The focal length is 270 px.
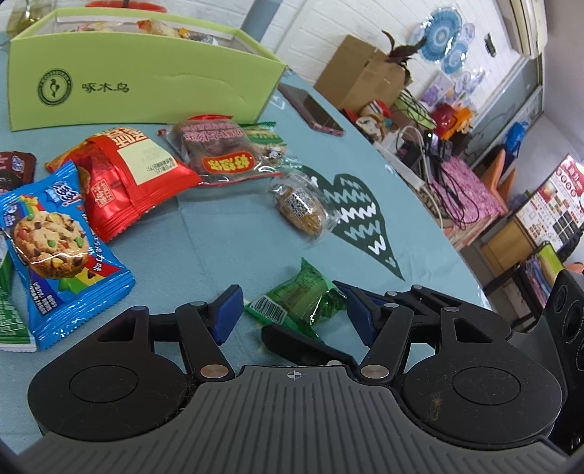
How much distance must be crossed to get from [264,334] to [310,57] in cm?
89.9

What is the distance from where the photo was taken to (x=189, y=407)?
46 mm

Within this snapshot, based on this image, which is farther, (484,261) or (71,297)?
(484,261)

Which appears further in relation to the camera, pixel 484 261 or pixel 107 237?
pixel 484 261

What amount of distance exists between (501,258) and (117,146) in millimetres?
2843

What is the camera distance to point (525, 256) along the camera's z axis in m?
1.841

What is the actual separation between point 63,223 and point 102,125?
0.143 metres

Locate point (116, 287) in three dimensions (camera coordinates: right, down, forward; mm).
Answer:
(-99, 32, 122)

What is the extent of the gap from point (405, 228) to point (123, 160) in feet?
1.080

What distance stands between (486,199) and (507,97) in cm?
112.7

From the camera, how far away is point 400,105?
933mm

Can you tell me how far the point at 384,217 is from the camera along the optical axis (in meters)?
0.335

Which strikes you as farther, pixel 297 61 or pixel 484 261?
pixel 484 261

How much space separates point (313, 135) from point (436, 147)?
2.165ft

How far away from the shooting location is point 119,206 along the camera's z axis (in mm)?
136

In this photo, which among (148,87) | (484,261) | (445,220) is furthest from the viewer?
(484,261)

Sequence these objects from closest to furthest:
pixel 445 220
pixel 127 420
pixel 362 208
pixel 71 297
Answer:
1. pixel 127 420
2. pixel 71 297
3. pixel 362 208
4. pixel 445 220

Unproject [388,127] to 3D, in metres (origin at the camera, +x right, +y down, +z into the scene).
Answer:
(0.297, -0.334, 0.818)

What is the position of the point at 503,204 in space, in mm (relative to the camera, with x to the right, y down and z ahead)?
(2050, -250, 2154)

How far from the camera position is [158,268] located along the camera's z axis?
15.1cm

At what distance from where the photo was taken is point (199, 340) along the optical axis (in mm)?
74

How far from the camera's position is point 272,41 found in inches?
26.51

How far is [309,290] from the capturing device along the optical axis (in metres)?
0.169
